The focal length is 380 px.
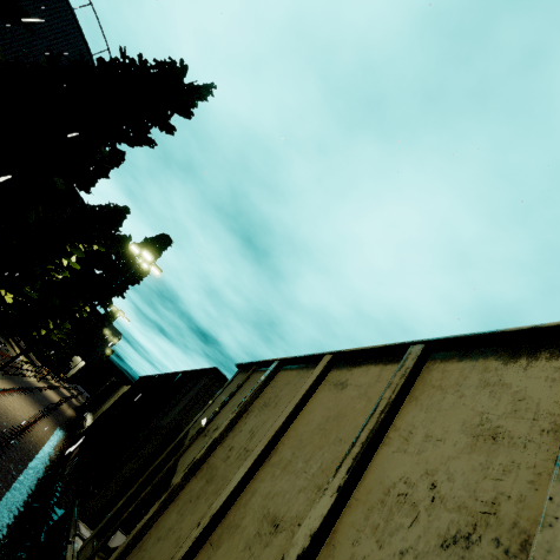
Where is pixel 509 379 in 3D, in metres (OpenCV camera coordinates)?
(1.18, 0.51, 1.86)

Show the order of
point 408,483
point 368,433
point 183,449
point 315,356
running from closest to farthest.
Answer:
point 408,483 < point 368,433 < point 315,356 < point 183,449

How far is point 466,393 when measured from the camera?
2.01 metres

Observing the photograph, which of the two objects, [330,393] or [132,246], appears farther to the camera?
[132,246]

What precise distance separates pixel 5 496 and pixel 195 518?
9279mm

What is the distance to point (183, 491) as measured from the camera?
3.76 m

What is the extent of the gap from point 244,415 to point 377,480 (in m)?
2.41

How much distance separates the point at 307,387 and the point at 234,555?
1.35 meters

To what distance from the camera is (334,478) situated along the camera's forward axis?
2135 mm

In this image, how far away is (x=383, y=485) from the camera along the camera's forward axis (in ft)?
6.35

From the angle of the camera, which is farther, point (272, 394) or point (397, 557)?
point (272, 394)

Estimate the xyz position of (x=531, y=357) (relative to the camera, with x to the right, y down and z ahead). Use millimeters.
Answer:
(1293, 403, 1868)

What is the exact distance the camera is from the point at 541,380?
172 cm

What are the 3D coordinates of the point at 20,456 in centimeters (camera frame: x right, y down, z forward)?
(-848, 584, 1307)

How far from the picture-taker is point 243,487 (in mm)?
2931

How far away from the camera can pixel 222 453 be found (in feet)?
12.5

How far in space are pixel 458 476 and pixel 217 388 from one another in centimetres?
577

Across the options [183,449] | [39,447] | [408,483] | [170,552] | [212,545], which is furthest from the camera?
[39,447]

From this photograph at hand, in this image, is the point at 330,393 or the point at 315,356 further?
the point at 315,356

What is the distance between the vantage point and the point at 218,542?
2620 millimetres

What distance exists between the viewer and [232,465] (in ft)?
11.2

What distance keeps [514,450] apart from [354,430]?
43.3 inches

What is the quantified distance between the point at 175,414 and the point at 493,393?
5.81 meters
